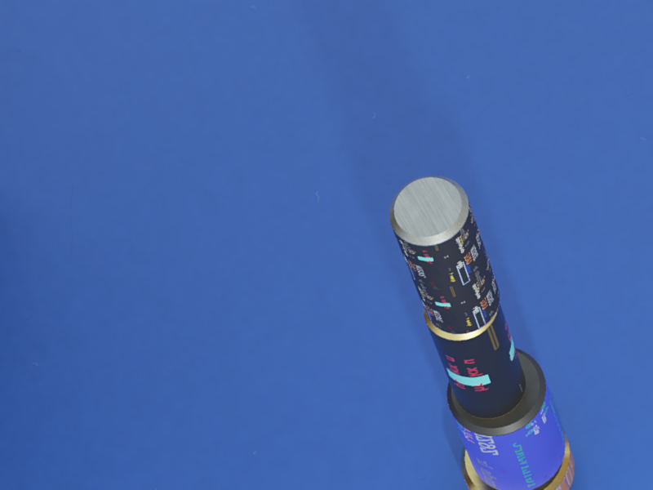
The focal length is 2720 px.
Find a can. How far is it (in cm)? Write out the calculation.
Position in the image: (481, 367)
Edge pixels: (444, 368), (514, 345)
Size in the image = √((514 - 444)² + (368 - 345)²) = 74 px
Real size ≈ 5.2 cm
Depth = focal length × real size / size in the image = 2720 × 5.2 / 74 = 191.1 cm
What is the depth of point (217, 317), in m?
2.253
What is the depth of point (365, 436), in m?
2.168
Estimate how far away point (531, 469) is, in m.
2.044
